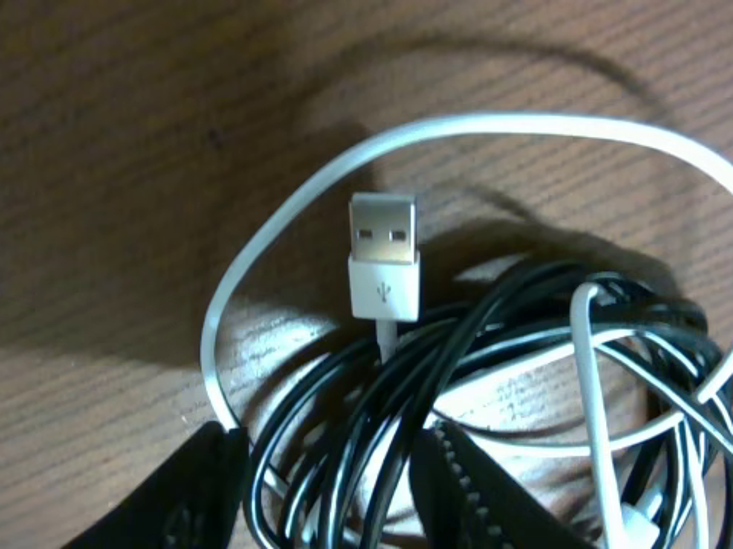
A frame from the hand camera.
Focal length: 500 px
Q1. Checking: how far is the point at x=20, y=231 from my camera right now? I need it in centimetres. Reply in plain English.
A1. The point at x=20, y=231 has a depth from the camera of 9.2 cm.

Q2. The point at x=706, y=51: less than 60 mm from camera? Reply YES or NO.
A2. NO

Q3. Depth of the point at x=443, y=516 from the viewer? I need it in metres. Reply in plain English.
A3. Along the camera's viewing axis, the point at x=443, y=516 is 0.079 m out.

